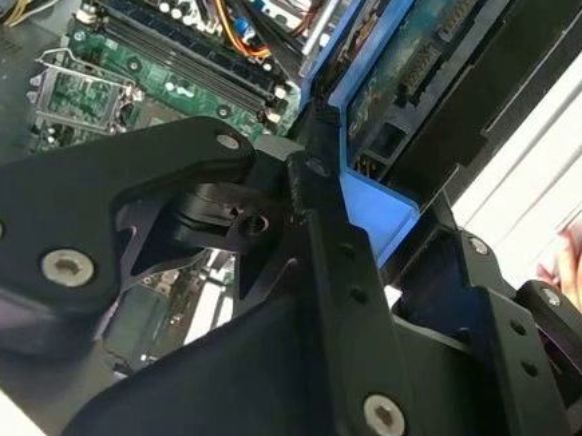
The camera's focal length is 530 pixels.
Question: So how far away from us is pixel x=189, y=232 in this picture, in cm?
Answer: ~10.9 centimeters

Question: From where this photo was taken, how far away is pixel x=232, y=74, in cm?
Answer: ~39.5 centimeters

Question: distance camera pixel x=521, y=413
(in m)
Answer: ~0.075 meters

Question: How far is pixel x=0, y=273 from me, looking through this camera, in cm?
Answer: ~6.6 centimeters

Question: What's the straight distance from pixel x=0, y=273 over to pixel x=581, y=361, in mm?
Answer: ~104 millimeters

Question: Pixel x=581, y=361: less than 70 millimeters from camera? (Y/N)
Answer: N

